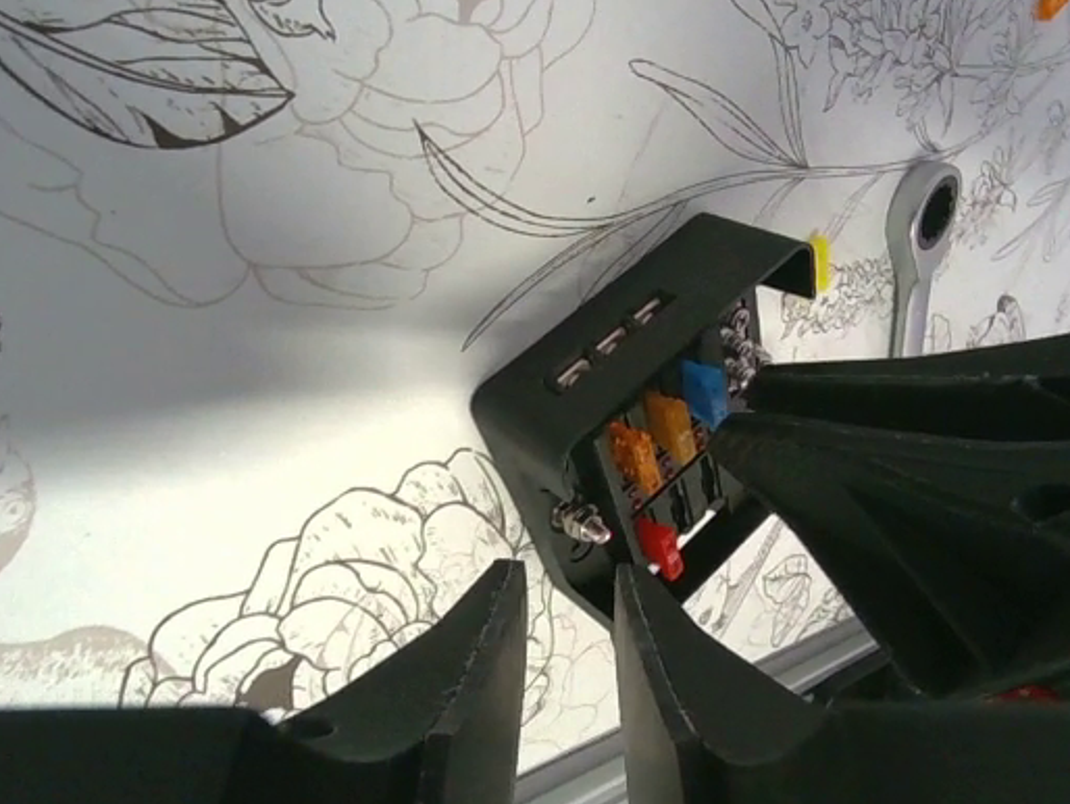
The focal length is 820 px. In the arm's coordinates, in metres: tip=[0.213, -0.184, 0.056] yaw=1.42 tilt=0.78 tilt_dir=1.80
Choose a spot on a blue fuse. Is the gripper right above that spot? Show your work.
Blue fuse: pixel (704, 382)
Going straight down, the gripper lands at: (389, 459)
Offset right in the picture ≈ 0.070 m
Offset up in the picture ≈ 0.007 m
Picture right, in the arm's axes = (cos(yaw), sin(yaw)) = (cos(1.42), sin(1.42)) = (0.150, 0.989)
Picture up, in the arm's axes = (-sin(yaw), cos(yaw)) = (-0.989, 0.150)
Move = offset right * picture right + offset up * picture up = 0.070 * (0.150, 0.989) + 0.007 * (-0.989, 0.150) = (0.004, 0.070) m
New position = tip + move = (0.213, -0.184) + (0.004, 0.070) = (0.217, -0.114) m
Distance to move = sqrt(0.004^2 + 0.070^2) = 0.070 m
Lined up (within 0.02 m)? 0.070 >= 0.02, so no
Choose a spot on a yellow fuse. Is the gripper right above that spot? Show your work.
Yellow fuse: pixel (667, 413)
Going straight down, the gripper lands at: (389, 459)
Offset right in the picture ≈ 0.057 m
Offset up in the picture ≈ 0.003 m
Picture right, in the arm's axes = (cos(yaw), sin(yaw)) = (cos(1.42), sin(1.42)) = (0.150, 0.989)
Picture up, in the arm's axes = (-sin(yaw), cos(yaw)) = (-0.989, 0.150)
Move = offset right * picture right + offset up * picture up = 0.057 * (0.150, 0.989) + 0.003 * (-0.989, 0.150) = (0.006, 0.057) m
New position = tip + move = (0.213, -0.184) + (0.006, 0.057) = (0.219, -0.127) m
Distance to move = sqrt(0.006^2 + 0.057^2) = 0.057 m
Lined up (within 0.02 m)? 0.057 >= 0.02, so no
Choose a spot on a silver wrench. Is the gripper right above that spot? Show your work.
Silver wrench: pixel (925, 201)
Going straight down, the gripper lands at: (389, 459)
Offset right in the picture ≈ 0.205 m
Offset up in the picture ≈ 0.019 m
Picture right, in the arm's axes = (cos(yaw), sin(yaw)) = (cos(1.42), sin(1.42)) = (0.150, 0.989)
Picture up, in the arm's axes = (-sin(yaw), cos(yaw)) = (-0.989, 0.150)
Move = offset right * picture right + offset up * picture up = 0.205 * (0.150, 0.989) + 0.019 * (-0.989, 0.150) = (0.012, 0.206) m
New position = tip + move = (0.213, -0.184) + (0.012, 0.206) = (0.225, 0.022) m
Distance to move = sqrt(0.012^2 + 0.206^2) = 0.206 m
Lined up (within 0.02 m)? 0.206 >= 0.02, so no
